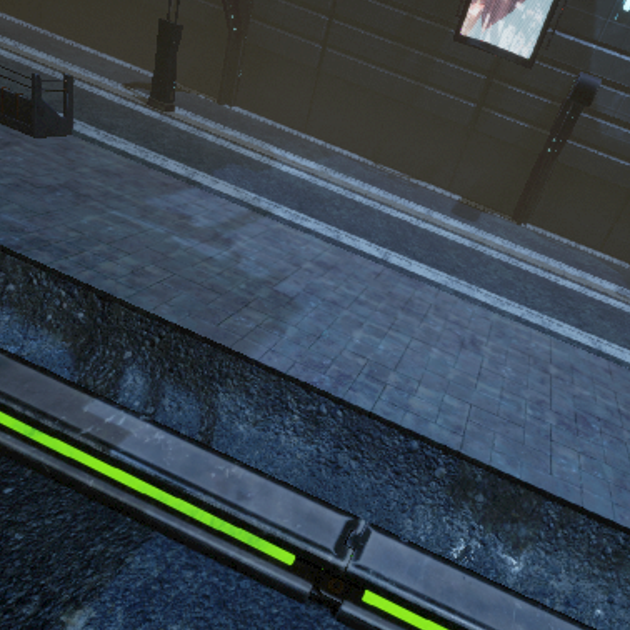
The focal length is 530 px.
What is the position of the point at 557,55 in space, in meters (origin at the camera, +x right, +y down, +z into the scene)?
(7.91, -8.38, 16.69)

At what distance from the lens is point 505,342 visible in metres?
9.71

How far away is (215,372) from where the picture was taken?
7.41 meters

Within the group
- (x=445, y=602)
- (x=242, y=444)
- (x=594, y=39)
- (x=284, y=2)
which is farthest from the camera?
(x=284, y=2)

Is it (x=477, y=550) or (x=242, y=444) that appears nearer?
(x=477, y=550)

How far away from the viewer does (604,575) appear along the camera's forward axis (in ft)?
19.8

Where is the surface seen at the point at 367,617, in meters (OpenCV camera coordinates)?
(0.56, 3.12, 5.33)

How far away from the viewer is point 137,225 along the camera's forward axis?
32.7 ft

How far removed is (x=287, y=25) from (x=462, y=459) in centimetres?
1820

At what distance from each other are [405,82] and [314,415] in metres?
15.5

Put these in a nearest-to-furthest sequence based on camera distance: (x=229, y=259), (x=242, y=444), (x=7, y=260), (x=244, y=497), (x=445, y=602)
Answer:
1. (x=445, y=602)
2. (x=244, y=497)
3. (x=242, y=444)
4. (x=7, y=260)
5. (x=229, y=259)

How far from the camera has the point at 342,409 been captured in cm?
701

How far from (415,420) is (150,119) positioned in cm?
1333

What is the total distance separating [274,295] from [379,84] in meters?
13.3

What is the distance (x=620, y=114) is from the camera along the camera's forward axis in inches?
650

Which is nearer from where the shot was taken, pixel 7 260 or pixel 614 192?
pixel 7 260

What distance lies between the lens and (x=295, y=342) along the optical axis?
790 centimetres

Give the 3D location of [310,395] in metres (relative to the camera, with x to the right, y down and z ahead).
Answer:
(-0.01, 1.09, 7.12)

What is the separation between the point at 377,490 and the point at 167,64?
49.4 feet

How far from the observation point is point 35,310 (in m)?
8.01

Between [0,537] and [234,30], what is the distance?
747 inches

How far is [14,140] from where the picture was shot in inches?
472

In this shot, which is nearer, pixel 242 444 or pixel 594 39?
pixel 242 444
